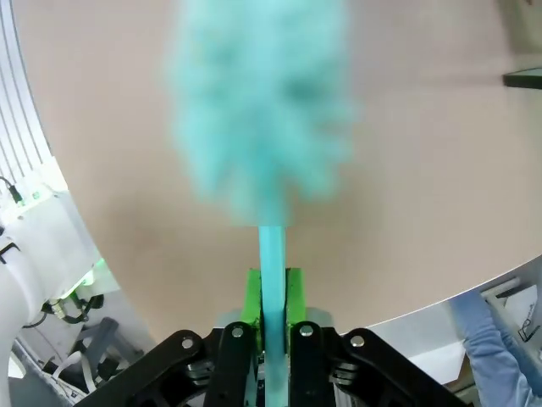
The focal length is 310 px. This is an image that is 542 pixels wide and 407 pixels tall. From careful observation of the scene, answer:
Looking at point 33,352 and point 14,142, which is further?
point 33,352

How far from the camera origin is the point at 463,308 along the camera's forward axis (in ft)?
2.874

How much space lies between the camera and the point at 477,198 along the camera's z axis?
0.245 metres

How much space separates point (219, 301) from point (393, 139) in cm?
22.1

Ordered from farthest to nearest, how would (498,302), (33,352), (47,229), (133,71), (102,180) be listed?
(33,352)
(498,302)
(47,229)
(102,180)
(133,71)

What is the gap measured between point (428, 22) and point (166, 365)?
0.915ft

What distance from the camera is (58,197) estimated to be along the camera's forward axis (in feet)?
1.277

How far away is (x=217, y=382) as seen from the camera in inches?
3.05

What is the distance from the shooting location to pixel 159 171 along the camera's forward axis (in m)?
0.249

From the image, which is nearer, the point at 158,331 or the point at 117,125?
the point at 117,125

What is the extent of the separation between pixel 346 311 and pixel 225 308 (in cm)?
12.3

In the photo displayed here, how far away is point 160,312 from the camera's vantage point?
0.304m

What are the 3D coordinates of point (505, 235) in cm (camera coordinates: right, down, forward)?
(24.7, 2.6, 25.6)

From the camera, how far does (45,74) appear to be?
21.6cm

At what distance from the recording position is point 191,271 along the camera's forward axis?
0.283 meters

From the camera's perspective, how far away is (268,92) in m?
0.099

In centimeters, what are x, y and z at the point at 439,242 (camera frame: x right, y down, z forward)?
(16.1, 3.1, 26.2)

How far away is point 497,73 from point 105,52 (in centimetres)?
34.5

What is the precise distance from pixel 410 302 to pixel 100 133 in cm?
34.3

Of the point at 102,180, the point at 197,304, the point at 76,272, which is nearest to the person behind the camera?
the point at 102,180

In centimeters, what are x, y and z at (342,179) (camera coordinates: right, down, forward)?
(5.8, -2.5, 24.5)

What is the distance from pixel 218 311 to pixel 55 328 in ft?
6.169

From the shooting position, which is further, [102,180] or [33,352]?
[33,352]
